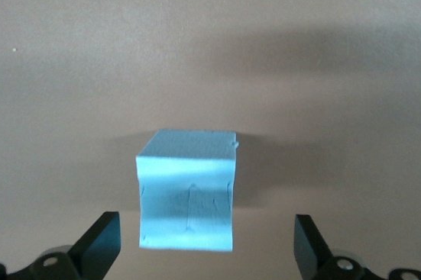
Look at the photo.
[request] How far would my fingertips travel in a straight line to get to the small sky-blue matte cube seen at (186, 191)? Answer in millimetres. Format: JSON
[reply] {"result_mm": 25}
